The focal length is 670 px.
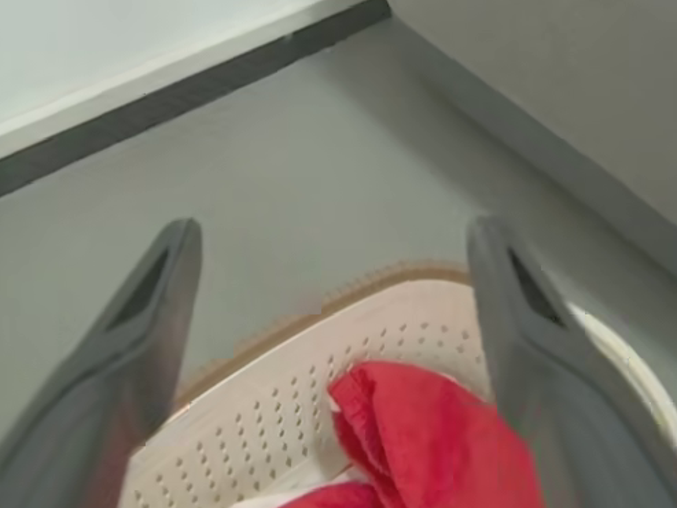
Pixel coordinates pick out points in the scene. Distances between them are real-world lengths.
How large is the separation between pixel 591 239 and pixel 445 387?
251mm

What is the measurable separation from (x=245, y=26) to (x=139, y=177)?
174 mm

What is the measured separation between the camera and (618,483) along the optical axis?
6.9 centimetres

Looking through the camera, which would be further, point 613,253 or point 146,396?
point 613,253

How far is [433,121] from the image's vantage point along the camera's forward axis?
2.131 feet

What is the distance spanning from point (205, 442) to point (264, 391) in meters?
0.040

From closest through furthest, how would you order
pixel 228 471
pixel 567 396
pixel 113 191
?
pixel 567 396 < pixel 228 471 < pixel 113 191

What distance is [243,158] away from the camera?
1.973ft

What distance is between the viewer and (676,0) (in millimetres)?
394

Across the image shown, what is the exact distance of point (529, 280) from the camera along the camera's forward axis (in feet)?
0.314

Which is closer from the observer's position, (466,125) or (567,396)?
(567,396)

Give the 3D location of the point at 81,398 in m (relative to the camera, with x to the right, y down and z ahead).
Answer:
(-0.030, 0.017, 0.079)

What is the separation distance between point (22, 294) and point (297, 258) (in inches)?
8.21

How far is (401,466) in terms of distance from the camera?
14.48 inches

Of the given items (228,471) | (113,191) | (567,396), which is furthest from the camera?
(113,191)

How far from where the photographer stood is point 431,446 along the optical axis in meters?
0.373

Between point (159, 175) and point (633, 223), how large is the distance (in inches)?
15.21

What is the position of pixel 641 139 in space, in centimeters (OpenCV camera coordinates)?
(20.5, -7.8, 45.2)

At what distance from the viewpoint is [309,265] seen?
0.534 m

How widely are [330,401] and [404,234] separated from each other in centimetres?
19.8

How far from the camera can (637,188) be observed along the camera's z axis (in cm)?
47.5

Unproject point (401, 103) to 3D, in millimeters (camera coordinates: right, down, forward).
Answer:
(63, -150, 662)
